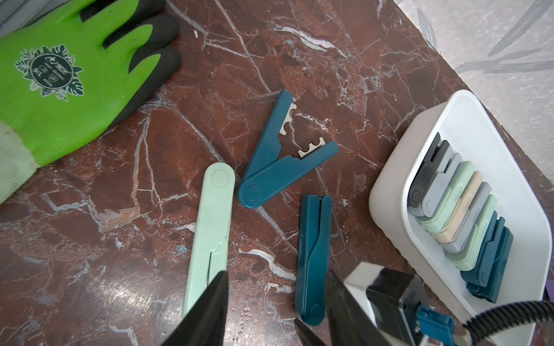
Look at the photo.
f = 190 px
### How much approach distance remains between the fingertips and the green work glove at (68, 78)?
4.8 inches

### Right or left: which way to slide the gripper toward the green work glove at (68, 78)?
left

